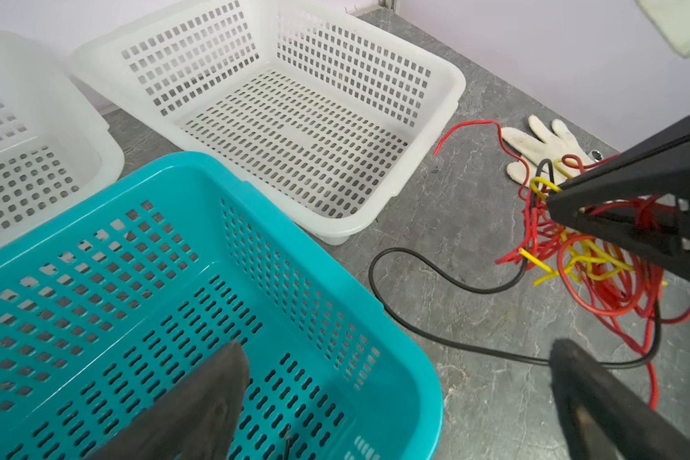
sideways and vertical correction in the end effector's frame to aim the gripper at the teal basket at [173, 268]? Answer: 0.189 m left and 0.095 m down.
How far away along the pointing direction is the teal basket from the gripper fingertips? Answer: 0.152 m.
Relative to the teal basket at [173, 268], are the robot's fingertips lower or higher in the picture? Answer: Lower.
